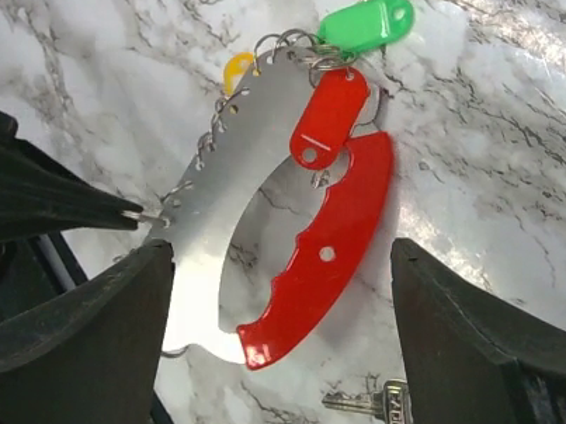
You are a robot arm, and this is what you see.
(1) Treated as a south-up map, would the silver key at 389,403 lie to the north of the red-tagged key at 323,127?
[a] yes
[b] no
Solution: [a]
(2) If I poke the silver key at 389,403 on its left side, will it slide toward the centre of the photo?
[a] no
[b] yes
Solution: [a]
